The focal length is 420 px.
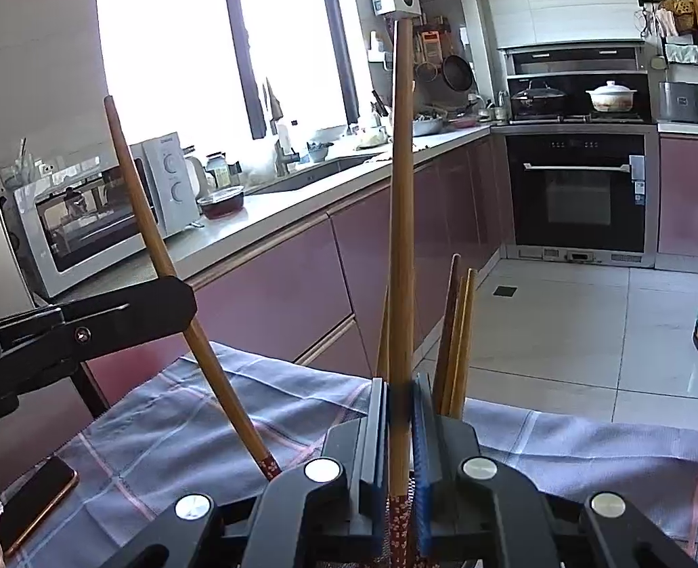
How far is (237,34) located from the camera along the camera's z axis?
1544mm

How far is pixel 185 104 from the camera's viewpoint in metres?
1.417

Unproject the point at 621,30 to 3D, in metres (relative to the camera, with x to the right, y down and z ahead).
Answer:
(1.562, -1.533, 1.724)

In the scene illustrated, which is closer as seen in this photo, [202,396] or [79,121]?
[202,396]

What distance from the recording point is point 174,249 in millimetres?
862

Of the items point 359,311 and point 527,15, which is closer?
point 359,311

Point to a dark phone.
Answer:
(38, 501)

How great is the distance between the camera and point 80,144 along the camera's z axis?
3.333ft

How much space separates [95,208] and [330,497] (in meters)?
0.932

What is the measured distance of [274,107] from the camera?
1314 millimetres

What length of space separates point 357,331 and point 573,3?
2341 mm

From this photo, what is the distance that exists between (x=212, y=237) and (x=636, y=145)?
1.929 metres

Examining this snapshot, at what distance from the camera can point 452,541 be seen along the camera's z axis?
64 mm

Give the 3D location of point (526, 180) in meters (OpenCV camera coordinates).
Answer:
(0.952, -0.567, 2.062)

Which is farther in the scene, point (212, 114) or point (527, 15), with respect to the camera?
point (527, 15)

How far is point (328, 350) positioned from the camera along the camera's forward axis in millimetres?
1141

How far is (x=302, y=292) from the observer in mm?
1044

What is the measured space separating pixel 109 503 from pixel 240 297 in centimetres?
59.5
